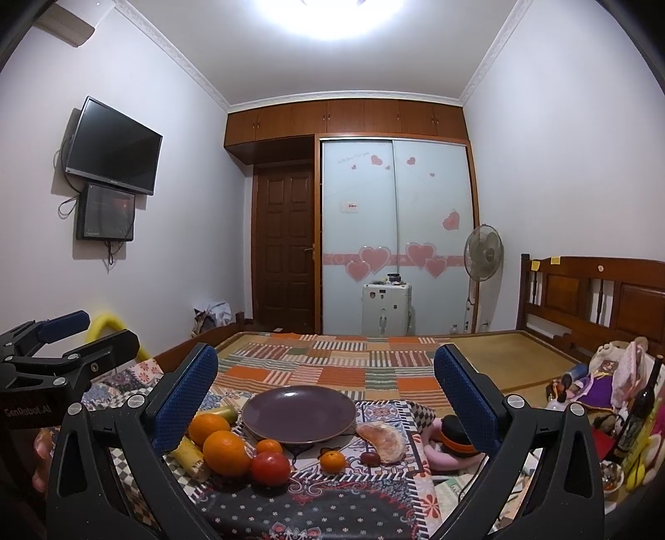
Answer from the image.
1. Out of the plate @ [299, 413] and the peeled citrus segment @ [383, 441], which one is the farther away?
plate
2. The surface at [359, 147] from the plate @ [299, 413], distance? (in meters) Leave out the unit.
2.40
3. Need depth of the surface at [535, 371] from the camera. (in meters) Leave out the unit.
0.78
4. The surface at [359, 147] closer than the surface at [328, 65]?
no
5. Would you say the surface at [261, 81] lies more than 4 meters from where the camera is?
no
